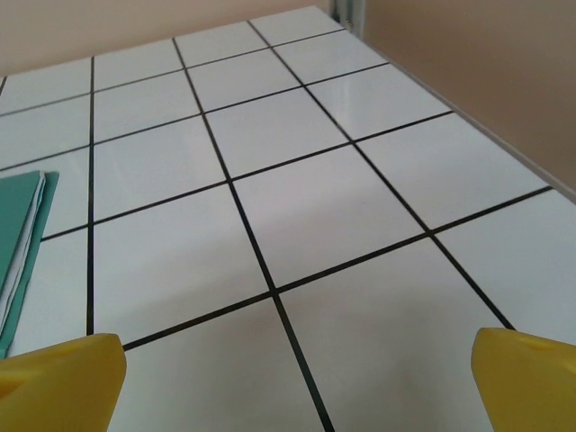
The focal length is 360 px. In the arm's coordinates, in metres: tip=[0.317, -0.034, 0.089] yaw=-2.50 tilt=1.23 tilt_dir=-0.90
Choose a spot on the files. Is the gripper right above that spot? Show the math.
Files: pixel (30, 225)
Going straight down, the gripper lands at: (312, 430)
Error right in the image ≈ -0.187 m
Error up in the image ≈ 0.127 m
Image right, in the arm's axes = (cos(yaw), sin(yaw)) = (cos(-2.50), sin(-2.50)) = (-0.801, -0.598)
Image up, in the arm's axes = (-sin(yaw), cos(yaw)) = (0.598, -0.801)
Move = error right × image right + error up × image up = -0.187 × (-0.801, -0.598) + 0.127 × (0.598, -0.801) = (0.226, 0.010) m
Target = tip + move = (0.317, -0.034) + (0.226, 0.010) = (0.543, -0.024) m
Distance to move = √(0.226² + 0.010²) = 0.226 m
Lined up (within 0.02 m)? 0.226 ≥ 0.02, so no
